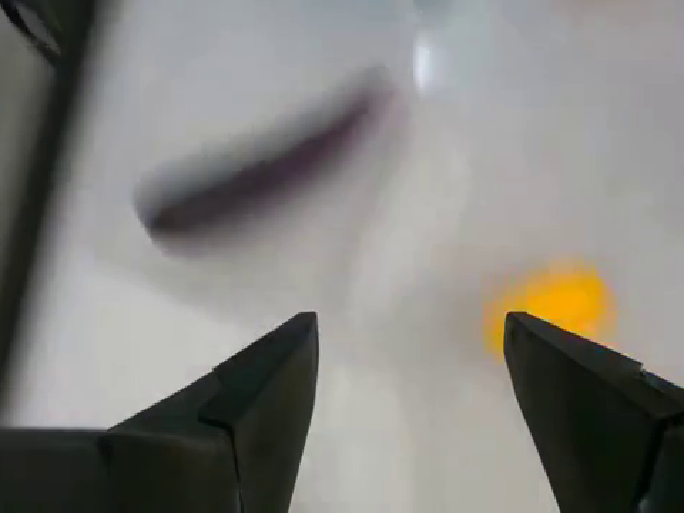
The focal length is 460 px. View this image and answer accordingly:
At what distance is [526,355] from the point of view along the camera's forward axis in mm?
96

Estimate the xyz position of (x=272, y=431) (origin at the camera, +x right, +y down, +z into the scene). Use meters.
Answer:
(-0.011, 0.028, 0.075)

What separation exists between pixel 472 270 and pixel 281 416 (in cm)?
21.2

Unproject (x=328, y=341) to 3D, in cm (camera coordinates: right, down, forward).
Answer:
(-0.8, 5.1, 27.9)

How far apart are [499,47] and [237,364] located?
0.907ft

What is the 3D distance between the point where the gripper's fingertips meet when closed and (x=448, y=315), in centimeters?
16.8

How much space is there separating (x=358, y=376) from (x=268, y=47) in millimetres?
218

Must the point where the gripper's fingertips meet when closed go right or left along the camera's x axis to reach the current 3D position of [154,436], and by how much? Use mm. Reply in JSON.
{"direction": "left", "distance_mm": 35}

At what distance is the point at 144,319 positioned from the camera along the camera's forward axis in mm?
298

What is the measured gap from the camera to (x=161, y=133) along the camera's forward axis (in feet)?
1.02

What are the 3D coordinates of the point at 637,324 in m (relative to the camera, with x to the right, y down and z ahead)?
(0.169, 0.039, 0.251)

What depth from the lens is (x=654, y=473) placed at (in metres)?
0.06

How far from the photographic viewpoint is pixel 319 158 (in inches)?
11.50

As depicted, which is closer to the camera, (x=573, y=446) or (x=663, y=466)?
(x=663, y=466)

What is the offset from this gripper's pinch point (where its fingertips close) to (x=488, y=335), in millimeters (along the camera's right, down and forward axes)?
(68, 26, 156)

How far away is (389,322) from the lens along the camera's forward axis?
27.4 cm

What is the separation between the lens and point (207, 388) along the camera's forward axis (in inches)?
2.79

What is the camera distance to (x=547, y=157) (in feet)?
0.89

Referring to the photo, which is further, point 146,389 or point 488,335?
point 146,389

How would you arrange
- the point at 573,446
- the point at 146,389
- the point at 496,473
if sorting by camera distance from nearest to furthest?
the point at 573,446
the point at 496,473
the point at 146,389

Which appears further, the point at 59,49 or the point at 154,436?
the point at 59,49

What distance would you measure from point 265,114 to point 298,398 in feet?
0.81

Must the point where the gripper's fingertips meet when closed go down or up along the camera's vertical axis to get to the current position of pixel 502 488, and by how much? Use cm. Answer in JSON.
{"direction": "down", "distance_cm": 11.1}

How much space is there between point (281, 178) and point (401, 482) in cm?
19.6

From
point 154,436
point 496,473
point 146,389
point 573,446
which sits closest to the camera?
point 154,436

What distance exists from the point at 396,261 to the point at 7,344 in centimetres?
25.1

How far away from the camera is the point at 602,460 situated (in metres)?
0.07
